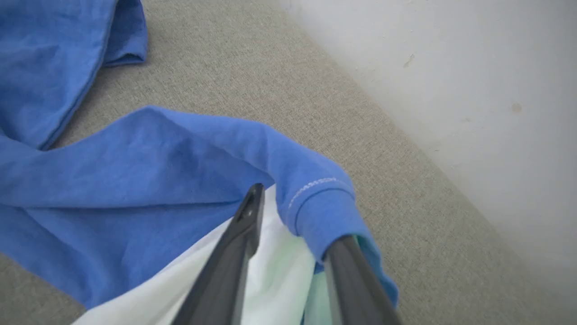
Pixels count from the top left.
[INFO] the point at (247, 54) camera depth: 0.235 m.
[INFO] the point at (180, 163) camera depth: 0.143 m.
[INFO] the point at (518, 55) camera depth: 0.201 m.
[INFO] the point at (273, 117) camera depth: 0.205 m.
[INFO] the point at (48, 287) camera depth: 0.112 m.
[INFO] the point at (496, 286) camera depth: 0.195 m.
